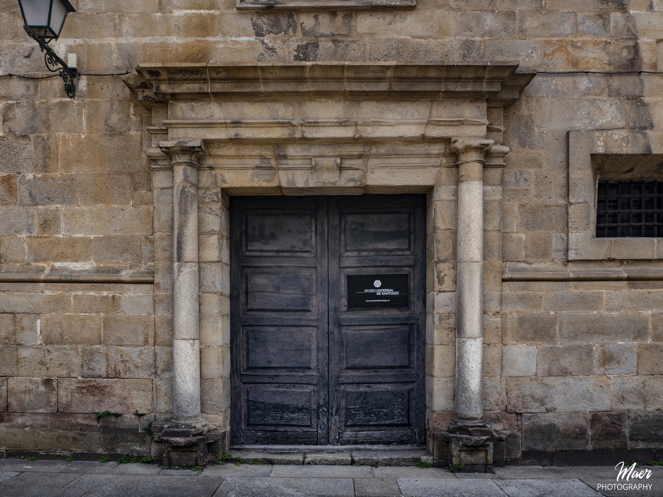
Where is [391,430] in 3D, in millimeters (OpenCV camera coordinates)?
(562, 1720, 4160)

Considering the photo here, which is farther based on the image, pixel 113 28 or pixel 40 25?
pixel 113 28

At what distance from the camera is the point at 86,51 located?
13.1ft

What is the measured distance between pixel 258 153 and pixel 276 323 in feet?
5.18

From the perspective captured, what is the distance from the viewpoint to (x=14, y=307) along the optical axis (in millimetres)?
3982

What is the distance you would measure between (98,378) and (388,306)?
269 centimetres

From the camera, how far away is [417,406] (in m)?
4.16

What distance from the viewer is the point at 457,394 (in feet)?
12.3

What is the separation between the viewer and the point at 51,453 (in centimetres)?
391

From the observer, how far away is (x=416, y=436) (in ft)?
13.6

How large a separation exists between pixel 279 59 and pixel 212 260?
187cm

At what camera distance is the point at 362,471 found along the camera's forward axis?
3.68 meters

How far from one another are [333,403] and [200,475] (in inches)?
50.3

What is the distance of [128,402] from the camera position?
3.91 metres

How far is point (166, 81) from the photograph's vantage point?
3664mm

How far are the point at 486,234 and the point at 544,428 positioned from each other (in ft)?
5.81

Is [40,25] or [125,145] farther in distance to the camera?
[125,145]

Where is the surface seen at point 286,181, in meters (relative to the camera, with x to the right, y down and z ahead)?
(-0.40, -0.59, 3.89)

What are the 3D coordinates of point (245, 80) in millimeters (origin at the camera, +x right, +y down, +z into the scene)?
(-722, -1404, 3695)

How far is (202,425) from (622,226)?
4.21 meters
